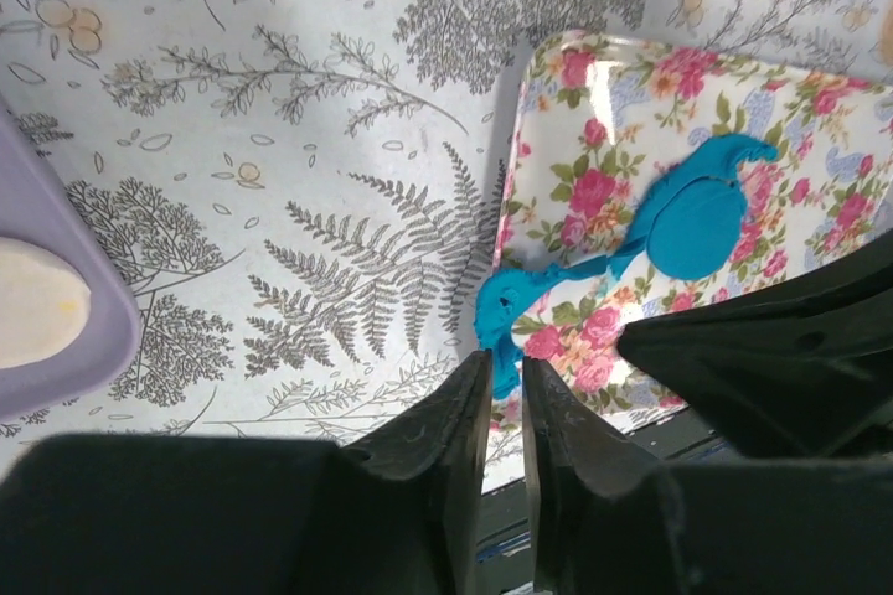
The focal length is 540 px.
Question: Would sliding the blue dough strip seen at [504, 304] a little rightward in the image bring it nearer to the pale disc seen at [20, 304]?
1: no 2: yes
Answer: 1

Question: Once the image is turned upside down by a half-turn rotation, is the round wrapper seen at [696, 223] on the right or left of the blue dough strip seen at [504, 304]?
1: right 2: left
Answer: 2

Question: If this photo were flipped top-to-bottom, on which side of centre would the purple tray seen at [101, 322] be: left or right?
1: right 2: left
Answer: 2

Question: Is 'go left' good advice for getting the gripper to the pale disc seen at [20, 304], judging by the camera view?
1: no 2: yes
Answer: 2

